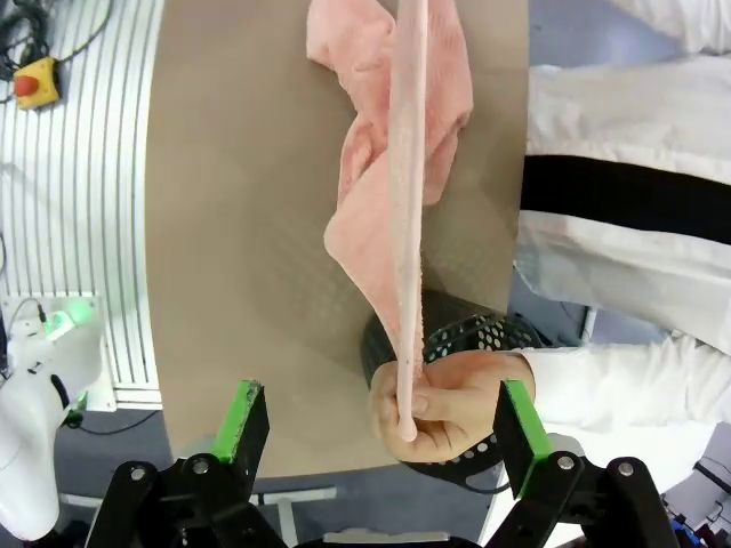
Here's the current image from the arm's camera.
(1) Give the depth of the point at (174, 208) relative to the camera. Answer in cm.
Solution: ~53.3 cm
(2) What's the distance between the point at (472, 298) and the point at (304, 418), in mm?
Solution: ~350 mm
